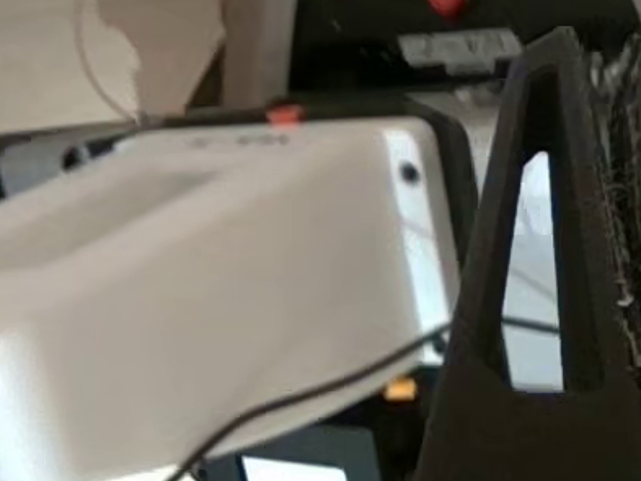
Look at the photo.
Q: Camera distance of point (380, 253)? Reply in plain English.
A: The estimated depth of point (380, 253) from the camera is 52.6 cm.
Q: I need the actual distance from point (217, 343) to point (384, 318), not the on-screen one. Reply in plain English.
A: As the crow flies, point (217, 343) to point (384, 318) is 11.9 cm.
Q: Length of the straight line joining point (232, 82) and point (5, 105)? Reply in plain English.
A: The vector from point (232, 82) to point (5, 105) has a length of 67.0 cm.
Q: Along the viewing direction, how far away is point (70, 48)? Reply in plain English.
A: Point (70, 48) lies at roughly 139.6 cm from the camera.
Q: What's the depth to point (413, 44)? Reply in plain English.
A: Point (413, 44) is at a depth of 80.6 cm.
